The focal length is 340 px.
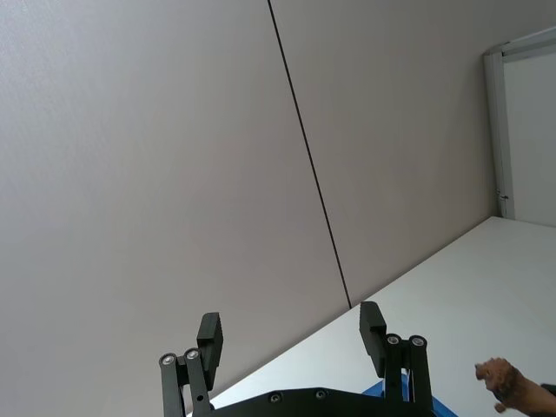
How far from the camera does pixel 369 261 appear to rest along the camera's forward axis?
0.630 meters

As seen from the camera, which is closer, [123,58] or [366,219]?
[123,58]

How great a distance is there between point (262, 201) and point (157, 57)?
23.7 centimetres

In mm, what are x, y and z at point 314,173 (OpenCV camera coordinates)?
(56, -48, 552)

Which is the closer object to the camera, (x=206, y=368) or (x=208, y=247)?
(x=206, y=368)

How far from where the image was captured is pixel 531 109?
0.640 meters

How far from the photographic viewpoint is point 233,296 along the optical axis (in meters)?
0.511

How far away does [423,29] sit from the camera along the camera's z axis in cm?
61.4

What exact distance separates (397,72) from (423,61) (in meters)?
0.070

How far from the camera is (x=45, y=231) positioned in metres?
0.388

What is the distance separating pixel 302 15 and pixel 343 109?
15.4 cm

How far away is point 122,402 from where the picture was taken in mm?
450

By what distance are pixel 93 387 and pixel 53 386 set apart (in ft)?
0.146

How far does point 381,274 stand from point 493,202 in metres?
0.352

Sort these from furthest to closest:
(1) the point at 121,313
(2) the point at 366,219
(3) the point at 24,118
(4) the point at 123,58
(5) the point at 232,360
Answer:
(2) the point at 366,219
(5) the point at 232,360
(1) the point at 121,313
(4) the point at 123,58
(3) the point at 24,118

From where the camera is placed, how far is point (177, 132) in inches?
17.45

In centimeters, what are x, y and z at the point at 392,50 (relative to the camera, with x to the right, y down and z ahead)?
(19.5, -26.4, 58.8)

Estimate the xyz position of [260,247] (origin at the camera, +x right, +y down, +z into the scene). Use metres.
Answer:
(-0.029, 0.066, 0.521)

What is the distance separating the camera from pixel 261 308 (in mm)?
535

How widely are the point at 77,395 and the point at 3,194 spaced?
0.262 m

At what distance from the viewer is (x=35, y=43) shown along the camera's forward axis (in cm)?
36.2

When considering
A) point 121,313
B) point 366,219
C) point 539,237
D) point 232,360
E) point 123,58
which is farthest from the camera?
point 539,237
